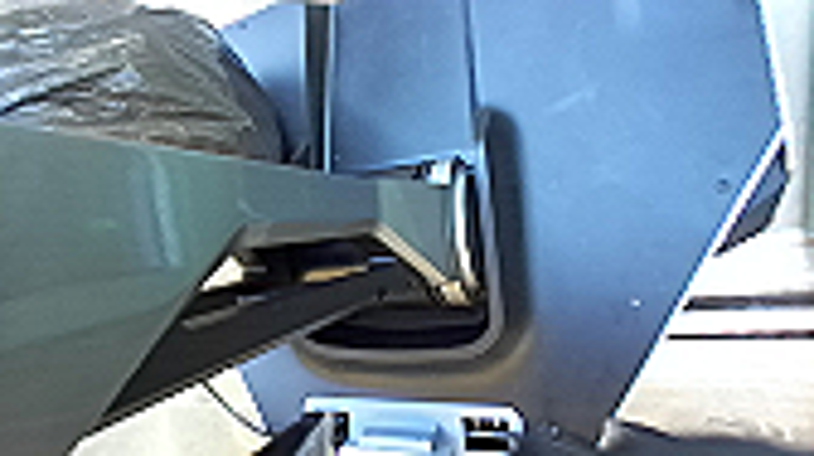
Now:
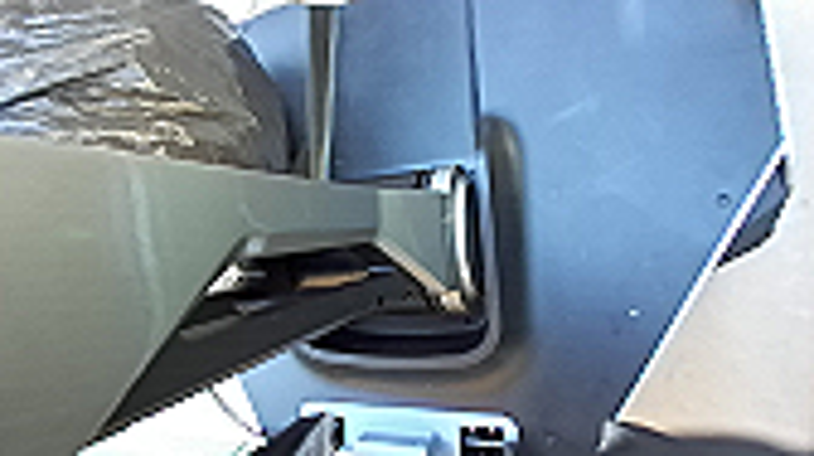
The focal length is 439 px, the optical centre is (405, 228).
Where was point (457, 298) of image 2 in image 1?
[458, 288]
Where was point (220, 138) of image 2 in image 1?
[217, 136]
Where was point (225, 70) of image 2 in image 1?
[217, 73]
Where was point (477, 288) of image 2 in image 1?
[477, 279]
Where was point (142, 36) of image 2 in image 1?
[137, 41]
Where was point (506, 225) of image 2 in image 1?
[506, 214]
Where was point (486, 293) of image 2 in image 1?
[487, 284]
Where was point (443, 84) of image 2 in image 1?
[434, 79]
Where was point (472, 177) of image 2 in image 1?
[471, 167]
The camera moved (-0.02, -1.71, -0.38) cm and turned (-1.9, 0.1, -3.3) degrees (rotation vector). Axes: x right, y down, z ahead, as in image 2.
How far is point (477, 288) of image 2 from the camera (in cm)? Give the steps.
Match in image 1: (477, 279)
Lens distortion: small
With the camera's turn undone = (477, 279) rotated by (1.9, -0.1, 3.3) degrees = (473, 268)
Disparity in y = 268 - 288 = -20 px
Pixels from centre = 268 - 228 = 40 px
Depth = (focal length * move down - pixels from centre * move ahead) / disparity = (439 * (-1.71) - 40 * (-0.38)) / (-20) = (-750.69 - (-15.2)) / (-20) = -735.49 / (-20) = 36.8 cm
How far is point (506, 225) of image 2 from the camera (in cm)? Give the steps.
Match in image 1: (506, 214)
Lens distortion: small
With the camera's turn undone = (506, 214) rotated by (1.9, -0.1, 3.3) degrees = (506, 205)
Disparity in y = 205 - 225 = -20 px
Pixels from centre = 205 - 228 = -23 px
Depth = (focal length * move down - pixels from centre * move ahead) / disparity = (439 * (-1.71) - (-23) * (-0.38)) / (-20) = (-750.69 - 8.74) / (-20) = -759.43 / (-20) = 38.0 cm
